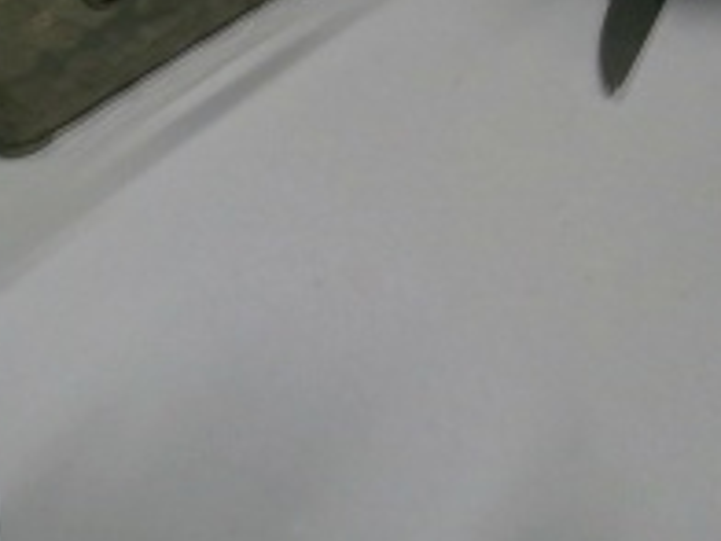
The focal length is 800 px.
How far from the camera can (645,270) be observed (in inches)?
8.59

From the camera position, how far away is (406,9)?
1.017 ft

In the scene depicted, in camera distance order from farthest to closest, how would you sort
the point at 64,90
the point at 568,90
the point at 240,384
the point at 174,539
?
the point at 568,90
the point at 64,90
the point at 240,384
the point at 174,539

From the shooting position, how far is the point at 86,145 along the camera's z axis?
0.24m

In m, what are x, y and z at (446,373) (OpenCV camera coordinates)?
(0.020, 0.024, 0.187)

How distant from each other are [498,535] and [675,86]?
0.19 meters

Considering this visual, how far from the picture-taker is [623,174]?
24.8 centimetres

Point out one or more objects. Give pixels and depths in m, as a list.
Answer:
- knife (634, 12): 0.323 m

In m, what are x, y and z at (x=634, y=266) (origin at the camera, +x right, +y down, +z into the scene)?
(0.073, -0.001, 0.219)

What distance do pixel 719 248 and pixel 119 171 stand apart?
0.557 ft

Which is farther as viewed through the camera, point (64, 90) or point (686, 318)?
point (64, 90)

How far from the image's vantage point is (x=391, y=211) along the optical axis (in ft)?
0.74

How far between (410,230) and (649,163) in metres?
0.08

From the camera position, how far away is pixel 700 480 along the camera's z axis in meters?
0.17

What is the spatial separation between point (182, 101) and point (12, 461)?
0.445 ft

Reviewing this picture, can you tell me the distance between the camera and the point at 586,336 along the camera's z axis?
0.20 meters

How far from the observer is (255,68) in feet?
0.90

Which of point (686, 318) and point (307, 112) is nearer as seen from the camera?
point (686, 318)
